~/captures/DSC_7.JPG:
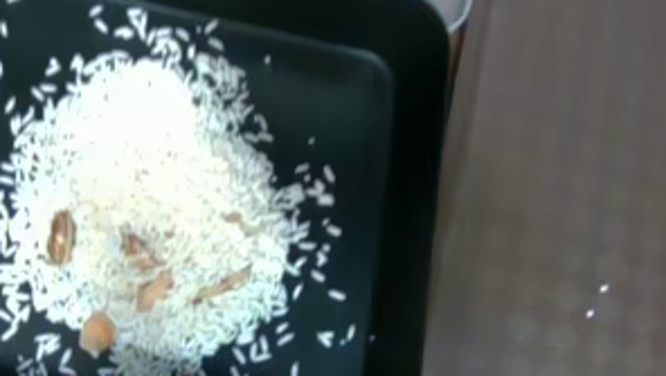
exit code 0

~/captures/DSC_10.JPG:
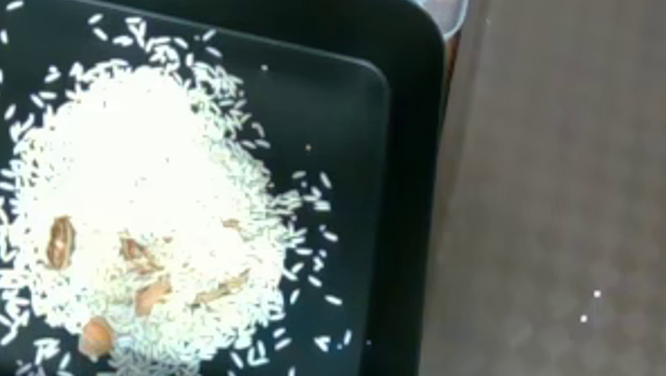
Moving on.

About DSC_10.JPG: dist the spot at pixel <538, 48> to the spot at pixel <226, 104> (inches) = 6.1
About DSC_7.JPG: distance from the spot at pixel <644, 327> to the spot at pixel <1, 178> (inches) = 10.7
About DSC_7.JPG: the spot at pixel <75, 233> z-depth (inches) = 10.7
